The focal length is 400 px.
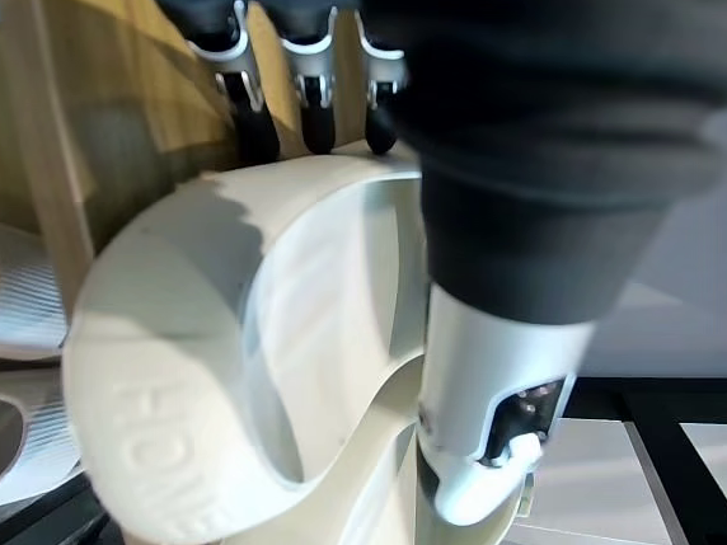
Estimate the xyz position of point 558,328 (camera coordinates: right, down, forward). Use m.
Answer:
(0.038, 0.011, 0.077)

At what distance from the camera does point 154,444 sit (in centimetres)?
9.0

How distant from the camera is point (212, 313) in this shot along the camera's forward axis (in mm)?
99

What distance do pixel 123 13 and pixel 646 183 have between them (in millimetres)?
142

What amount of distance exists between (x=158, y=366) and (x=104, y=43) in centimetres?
9.3

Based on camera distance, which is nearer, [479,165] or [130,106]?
[479,165]

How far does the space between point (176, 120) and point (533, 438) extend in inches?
5.89

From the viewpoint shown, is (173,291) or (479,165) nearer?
(479,165)

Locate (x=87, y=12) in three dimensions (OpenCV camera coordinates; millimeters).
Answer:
(-74, -70, 110)

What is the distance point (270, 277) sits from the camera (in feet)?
0.359

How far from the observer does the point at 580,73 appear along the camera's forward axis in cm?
5.2

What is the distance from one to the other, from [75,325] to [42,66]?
0.066 metres

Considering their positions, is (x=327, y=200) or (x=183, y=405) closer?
(x=183, y=405)

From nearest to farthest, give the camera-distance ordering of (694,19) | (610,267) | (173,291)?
(694,19), (610,267), (173,291)

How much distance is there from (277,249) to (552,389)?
0.076 metres

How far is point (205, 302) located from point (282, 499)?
5.8 cm

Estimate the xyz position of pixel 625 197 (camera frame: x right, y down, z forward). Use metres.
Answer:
(0.040, -0.011, 0.061)

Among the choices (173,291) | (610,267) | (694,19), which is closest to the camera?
(694,19)

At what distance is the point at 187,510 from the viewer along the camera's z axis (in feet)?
0.300

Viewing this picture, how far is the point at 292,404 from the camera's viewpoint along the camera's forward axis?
0.395ft

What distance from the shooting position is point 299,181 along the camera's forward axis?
0.127m

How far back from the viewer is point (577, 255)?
0.223ft

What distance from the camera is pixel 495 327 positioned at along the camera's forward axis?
80 mm
